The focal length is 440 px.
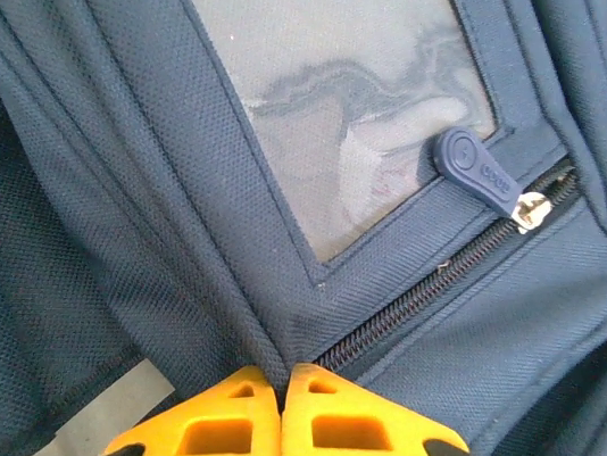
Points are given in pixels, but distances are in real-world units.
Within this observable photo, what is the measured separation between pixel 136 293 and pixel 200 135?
40 millimetres

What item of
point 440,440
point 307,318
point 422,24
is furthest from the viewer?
point 422,24

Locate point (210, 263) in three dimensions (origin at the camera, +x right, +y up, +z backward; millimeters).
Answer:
(-17, -7, -82)

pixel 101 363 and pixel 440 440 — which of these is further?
pixel 101 363

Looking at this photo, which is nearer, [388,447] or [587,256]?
[388,447]

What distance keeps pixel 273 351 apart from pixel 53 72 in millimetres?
66

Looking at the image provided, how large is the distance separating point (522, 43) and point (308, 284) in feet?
0.382

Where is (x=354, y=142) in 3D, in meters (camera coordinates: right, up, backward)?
(0.014, 0.023, -0.122)

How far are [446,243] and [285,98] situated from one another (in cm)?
5.9

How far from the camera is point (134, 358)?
110 mm

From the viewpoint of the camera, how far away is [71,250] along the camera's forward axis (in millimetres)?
104

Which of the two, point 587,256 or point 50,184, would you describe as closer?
point 50,184

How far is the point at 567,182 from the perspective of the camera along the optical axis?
15.9cm

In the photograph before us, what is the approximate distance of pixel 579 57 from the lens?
16.1 cm

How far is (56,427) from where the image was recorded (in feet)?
0.332

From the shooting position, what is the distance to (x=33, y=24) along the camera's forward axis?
74 millimetres

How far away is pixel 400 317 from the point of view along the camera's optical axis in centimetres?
11.8

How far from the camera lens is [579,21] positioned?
15.9 centimetres

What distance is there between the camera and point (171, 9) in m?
0.077

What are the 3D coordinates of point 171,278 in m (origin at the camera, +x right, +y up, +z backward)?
(-0.028, -0.011, -0.093)

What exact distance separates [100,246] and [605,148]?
17.2 cm

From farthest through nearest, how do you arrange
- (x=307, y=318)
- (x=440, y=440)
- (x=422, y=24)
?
(x=422, y=24)
(x=307, y=318)
(x=440, y=440)

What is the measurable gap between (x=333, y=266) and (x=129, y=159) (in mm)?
54
